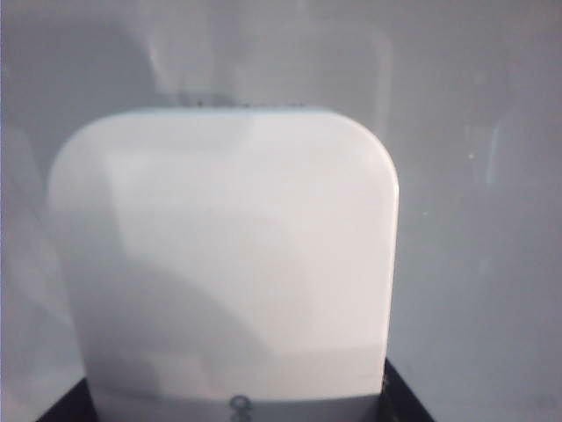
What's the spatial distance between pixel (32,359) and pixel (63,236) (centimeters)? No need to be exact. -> 19 centimeters.
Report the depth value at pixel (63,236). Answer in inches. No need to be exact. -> 3 inches.
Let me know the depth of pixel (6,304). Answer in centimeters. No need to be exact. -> 21 centimeters.
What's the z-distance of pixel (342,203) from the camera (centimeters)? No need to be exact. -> 8 centimeters.
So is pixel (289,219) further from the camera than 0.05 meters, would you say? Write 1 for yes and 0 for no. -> 1
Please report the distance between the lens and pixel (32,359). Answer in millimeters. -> 223 millimeters.
